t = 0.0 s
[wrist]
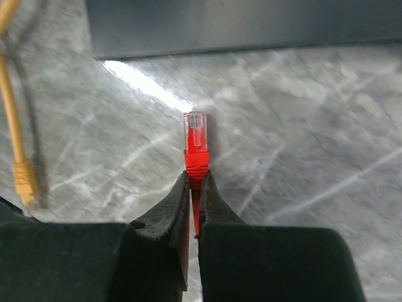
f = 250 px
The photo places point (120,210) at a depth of 7 inches.
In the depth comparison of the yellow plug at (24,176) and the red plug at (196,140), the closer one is the red plug.
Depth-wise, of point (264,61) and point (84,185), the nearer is point (264,61).
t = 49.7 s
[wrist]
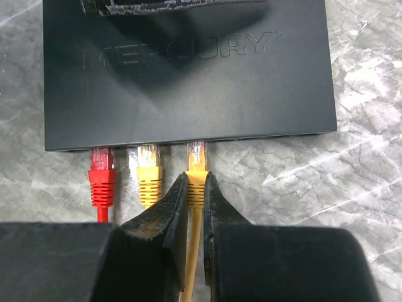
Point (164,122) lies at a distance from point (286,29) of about 3 inches.
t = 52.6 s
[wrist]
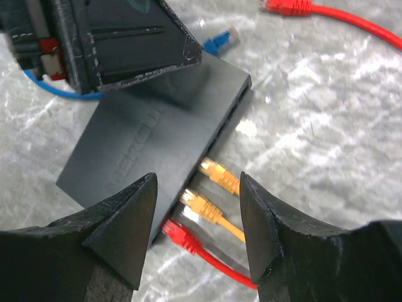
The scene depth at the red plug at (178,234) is 8 inches.
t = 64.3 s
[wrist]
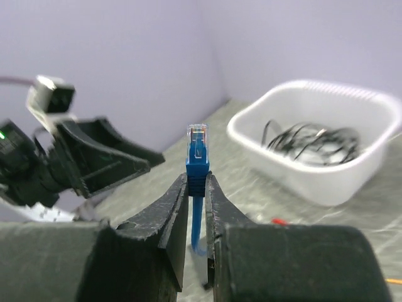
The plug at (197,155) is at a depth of 5 inches.
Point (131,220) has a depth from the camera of 3 inches.
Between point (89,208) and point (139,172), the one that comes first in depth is point (139,172).
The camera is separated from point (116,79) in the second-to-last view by 5 inches.
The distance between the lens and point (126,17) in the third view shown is 5 inches.
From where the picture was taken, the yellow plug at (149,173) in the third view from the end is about 6 inches away.
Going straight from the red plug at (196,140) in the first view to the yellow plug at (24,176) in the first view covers 5 inches.
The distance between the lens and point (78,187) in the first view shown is 7 inches.
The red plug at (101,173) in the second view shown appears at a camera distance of 6 inches.
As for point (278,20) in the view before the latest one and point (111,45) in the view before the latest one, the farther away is point (278,20) in the view before the latest one.
